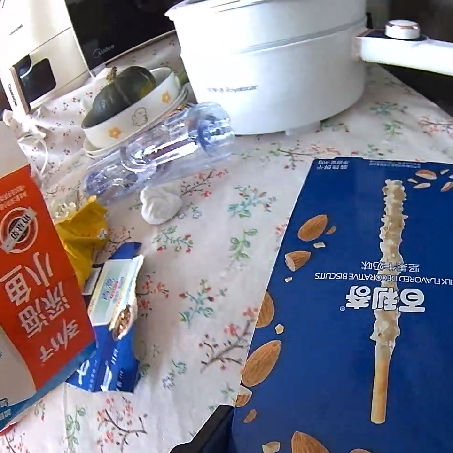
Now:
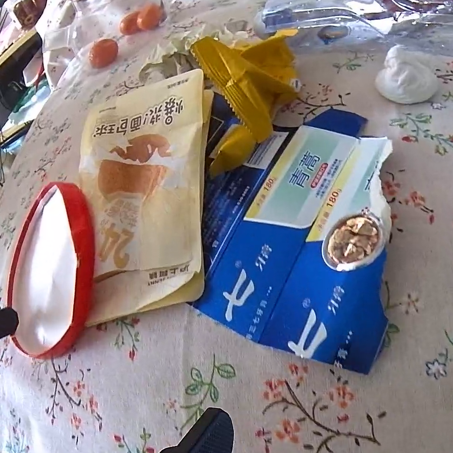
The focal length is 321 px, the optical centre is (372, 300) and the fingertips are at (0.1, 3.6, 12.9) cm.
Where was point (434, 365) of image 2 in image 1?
[167, 380]
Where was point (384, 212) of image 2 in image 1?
[134, 302]
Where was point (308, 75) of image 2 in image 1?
[115, 221]
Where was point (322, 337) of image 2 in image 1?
[110, 378]
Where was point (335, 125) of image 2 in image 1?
[123, 254]
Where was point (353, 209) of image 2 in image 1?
[123, 305]
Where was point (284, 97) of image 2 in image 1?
[98, 243]
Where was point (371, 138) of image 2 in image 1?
[137, 257]
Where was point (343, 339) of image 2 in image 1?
[119, 376]
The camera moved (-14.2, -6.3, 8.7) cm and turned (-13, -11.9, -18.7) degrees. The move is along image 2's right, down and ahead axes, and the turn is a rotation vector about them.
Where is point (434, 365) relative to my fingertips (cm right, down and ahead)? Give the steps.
Same point in image 1: (167, 380)
Lens distortion: too large to triangulate
Depth: about 14.4 cm
Right of the camera = (x - centre x) * depth / focal length = (434 - 372) * 14.4 / 321 = 2.8 cm
Down from the camera = (y - centre y) * depth / focal length = (365 - 300) * 14.4 / 321 = 2.9 cm
Offset = (right, down, depth) - fingertips = (2.8, 2.9, 14.4) - (0.1, 3.6, 12.9) = (2.7, -0.7, 1.5) cm
Is that point where the fingertips would close? no
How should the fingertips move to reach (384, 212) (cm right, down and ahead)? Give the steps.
Same point in image 1: (134, 302)
Lens distortion: too large to triangulate
Depth: about 15.0 cm
Right of the camera: about 0.6 cm
Down from the camera: about -4.3 cm
Offset = (right, down, depth) - fingertips = (0.6, -4.3, 15.0) - (0.1, 3.6, 12.9) = (0.5, -7.9, 2.1) cm
Is that point where the fingertips would close? no
